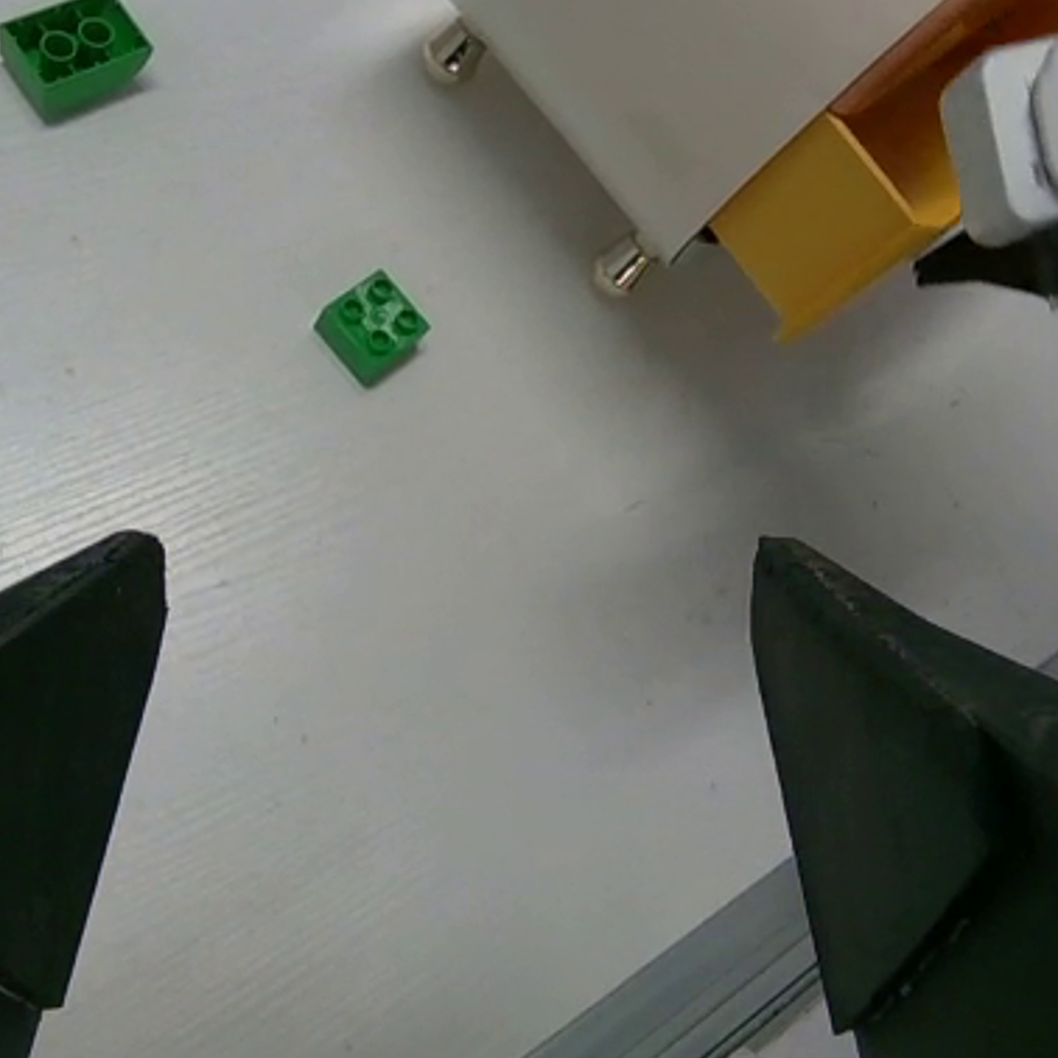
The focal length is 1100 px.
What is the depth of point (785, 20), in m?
0.344
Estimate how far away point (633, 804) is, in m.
0.429
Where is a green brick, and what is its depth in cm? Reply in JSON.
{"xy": [79, 48], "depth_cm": 42.8}
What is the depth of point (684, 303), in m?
0.518
